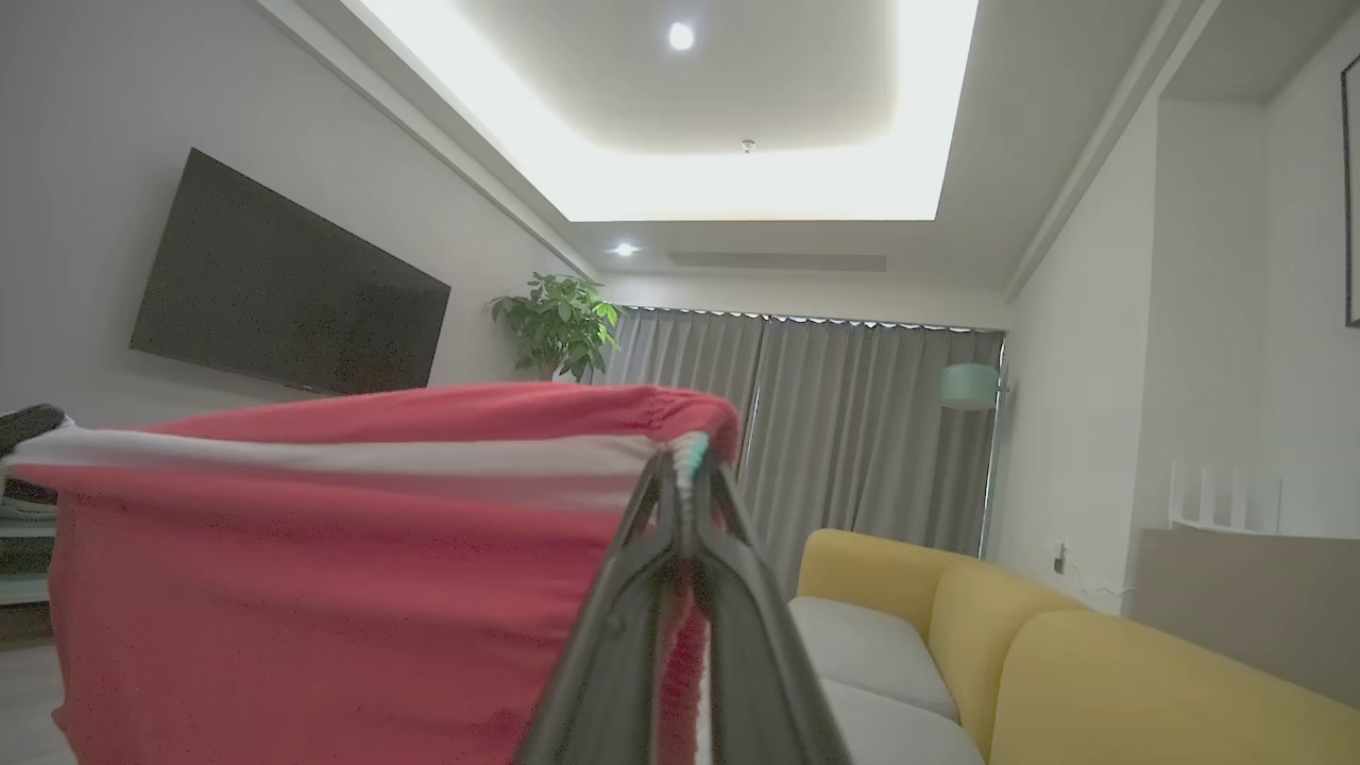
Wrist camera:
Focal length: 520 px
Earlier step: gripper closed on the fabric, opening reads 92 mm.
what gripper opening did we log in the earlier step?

The logged gripper opening was 92 mm.

How long do you think the TV near 288,288 is, in metres?

1.18 m

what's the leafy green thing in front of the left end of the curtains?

It's a potted plant with broad green leaves.

Grasp planning: width of the TV near 288,288, in metres?

0.72 m

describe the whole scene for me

It's a low view of a living room, with a dark gripper in front pinching a red and white cloth item. A yellow sofa with light grey seat cushions is on the right, and a TV hangs on the left wall. Grey curtains cover the far end, and the recessed ceiling is lit around its edge.

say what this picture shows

A gripper is holding a piece of red fabric with a white stripe in a living room.

